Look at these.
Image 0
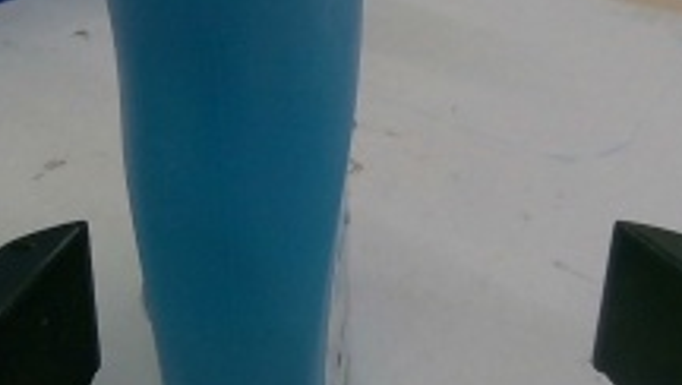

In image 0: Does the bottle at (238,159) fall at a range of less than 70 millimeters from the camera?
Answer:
no
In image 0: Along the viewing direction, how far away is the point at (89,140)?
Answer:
~308 millimeters
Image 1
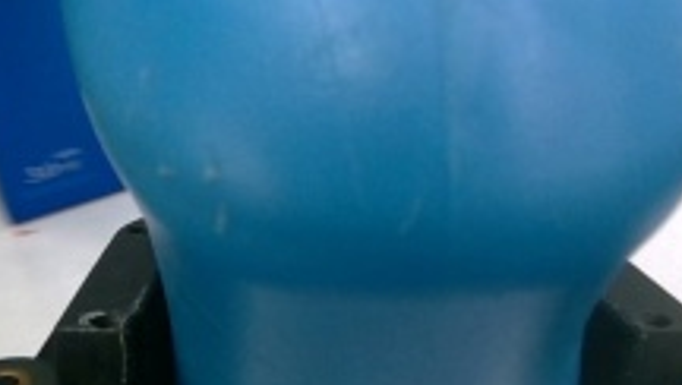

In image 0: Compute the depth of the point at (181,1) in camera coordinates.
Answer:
~96 millimeters
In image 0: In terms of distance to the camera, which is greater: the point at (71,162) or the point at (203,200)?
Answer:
the point at (71,162)
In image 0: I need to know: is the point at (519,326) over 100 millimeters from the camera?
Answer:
yes
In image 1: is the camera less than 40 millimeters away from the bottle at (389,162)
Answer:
no
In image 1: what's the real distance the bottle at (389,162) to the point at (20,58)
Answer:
~382 millimeters
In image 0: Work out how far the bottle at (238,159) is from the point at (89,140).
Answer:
~218 millimeters
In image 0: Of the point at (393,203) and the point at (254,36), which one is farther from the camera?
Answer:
the point at (393,203)
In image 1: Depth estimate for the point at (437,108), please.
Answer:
~50 millimeters
